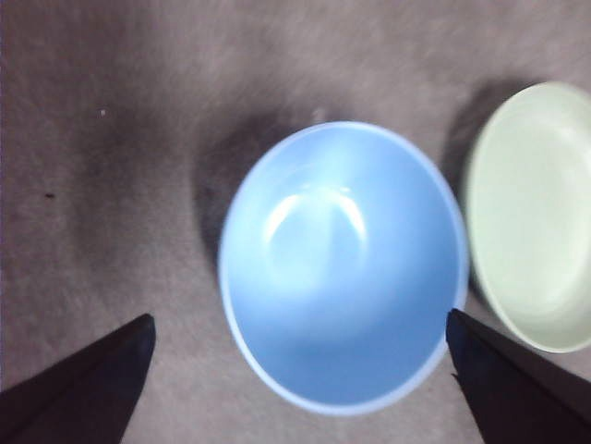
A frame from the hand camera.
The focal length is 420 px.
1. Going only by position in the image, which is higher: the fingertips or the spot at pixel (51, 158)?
In the image, the spot at pixel (51, 158) appears higher than the fingertips.
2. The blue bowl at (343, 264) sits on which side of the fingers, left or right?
Right!
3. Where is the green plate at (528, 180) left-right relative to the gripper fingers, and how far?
Just about 17.5 cm right.
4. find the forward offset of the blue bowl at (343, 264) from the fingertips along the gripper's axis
Something like 12.8 cm.
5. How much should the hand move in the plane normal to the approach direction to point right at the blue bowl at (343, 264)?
It's 2.5 cm right and 4.4 cm down.
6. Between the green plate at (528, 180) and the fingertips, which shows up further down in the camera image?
In the camera image, the fingertips appear further down.
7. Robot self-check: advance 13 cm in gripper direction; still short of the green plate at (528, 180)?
yes
